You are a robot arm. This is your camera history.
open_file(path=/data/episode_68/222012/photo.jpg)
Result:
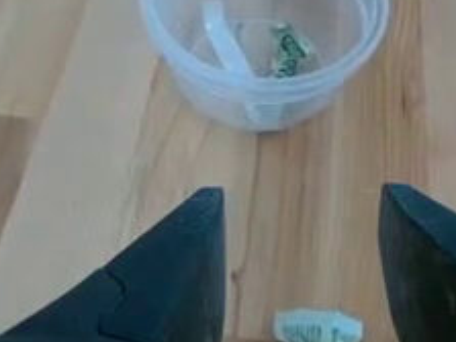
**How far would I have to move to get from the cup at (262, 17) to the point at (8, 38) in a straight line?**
around 12.9 cm

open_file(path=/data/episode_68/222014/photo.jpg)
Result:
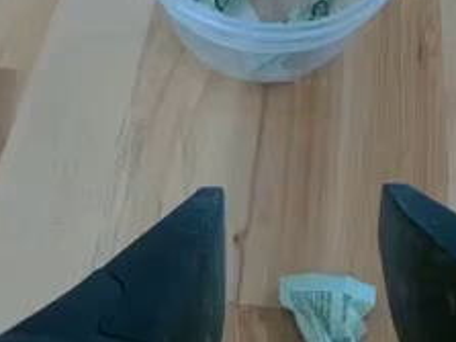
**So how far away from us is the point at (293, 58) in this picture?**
around 25.3 cm

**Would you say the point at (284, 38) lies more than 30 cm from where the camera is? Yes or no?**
no

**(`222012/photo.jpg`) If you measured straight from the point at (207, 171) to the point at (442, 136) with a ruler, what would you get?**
around 11.1 cm

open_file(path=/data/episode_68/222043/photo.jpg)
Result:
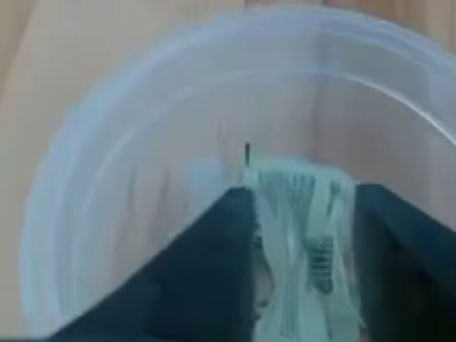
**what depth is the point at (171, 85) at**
around 15.4 cm

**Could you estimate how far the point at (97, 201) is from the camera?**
around 14.4 cm

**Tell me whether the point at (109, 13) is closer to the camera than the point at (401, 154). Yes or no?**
no

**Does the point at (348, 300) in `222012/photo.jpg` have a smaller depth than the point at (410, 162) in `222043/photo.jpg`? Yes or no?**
no

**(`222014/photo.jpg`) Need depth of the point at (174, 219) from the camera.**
around 9.3 cm

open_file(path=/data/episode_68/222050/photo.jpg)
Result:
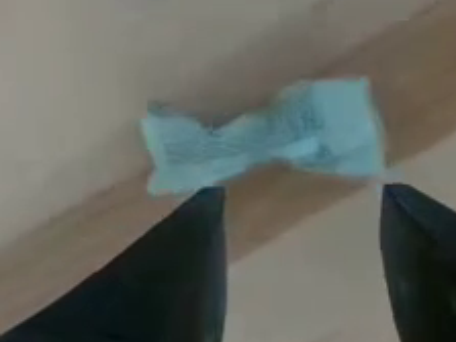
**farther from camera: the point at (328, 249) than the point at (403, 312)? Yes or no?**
yes

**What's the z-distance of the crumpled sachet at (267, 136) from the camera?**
around 14.8 cm

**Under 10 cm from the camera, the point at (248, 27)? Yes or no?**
no

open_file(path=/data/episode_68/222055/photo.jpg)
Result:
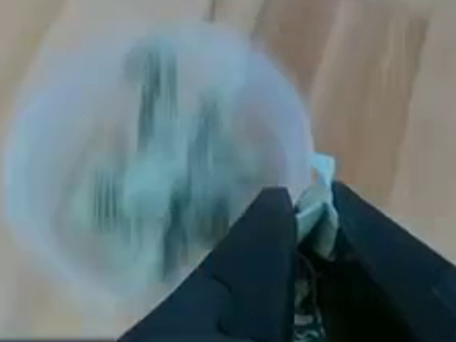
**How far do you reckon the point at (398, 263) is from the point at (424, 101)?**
around 23.0 cm

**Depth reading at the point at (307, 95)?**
around 29.7 cm

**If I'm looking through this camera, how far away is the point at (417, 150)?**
around 28.3 cm

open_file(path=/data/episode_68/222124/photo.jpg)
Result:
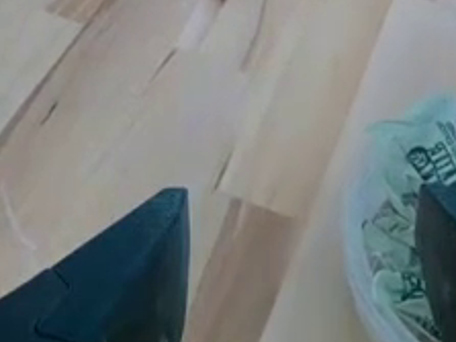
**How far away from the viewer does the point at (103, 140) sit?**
around 27.8 cm

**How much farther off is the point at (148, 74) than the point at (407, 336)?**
around 11.5 cm

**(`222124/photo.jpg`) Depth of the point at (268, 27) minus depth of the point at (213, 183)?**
around 4.7 cm

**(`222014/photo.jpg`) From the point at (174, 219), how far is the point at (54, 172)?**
around 17.6 cm

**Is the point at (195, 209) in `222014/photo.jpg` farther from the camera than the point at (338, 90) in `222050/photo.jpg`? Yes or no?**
no

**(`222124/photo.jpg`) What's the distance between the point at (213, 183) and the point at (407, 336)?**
around 10.9 cm

